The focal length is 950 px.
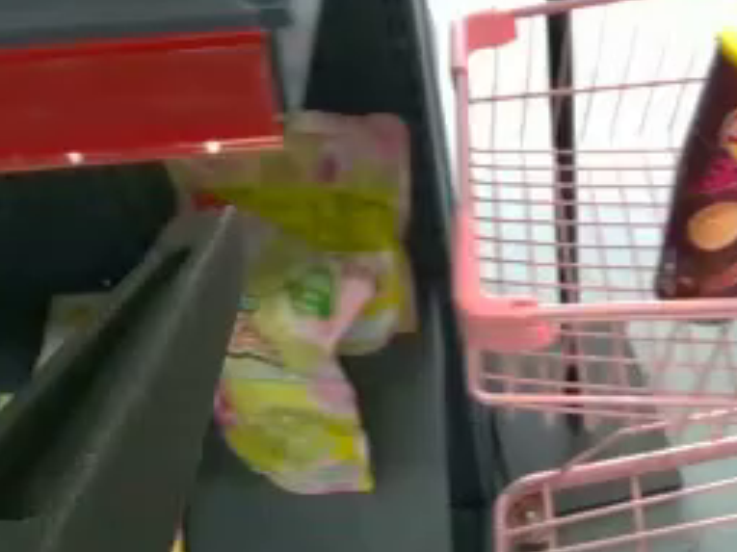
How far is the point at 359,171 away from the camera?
58.3cm

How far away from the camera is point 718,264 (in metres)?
0.506

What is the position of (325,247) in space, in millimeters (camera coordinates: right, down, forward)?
(-24, -18, 601)

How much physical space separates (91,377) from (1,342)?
2.148 ft

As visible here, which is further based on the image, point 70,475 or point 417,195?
point 417,195

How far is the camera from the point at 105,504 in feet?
0.293

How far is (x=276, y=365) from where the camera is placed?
1.749 ft

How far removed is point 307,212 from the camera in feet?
1.967

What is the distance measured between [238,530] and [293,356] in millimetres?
125

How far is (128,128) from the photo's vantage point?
0.326 m

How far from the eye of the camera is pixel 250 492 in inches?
23.64

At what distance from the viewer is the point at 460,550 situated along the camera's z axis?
36.55 inches

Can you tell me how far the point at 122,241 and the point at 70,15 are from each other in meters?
0.413

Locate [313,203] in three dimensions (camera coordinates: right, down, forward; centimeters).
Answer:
(-3.1, -4.4, 59.6)

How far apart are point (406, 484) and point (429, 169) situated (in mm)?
205

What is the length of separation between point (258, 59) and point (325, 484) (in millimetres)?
336

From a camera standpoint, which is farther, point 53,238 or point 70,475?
point 53,238

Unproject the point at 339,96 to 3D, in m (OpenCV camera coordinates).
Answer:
(-0.015, -0.113, 0.607)

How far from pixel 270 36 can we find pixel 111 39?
4.8 centimetres

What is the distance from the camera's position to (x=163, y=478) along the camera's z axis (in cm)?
10.3
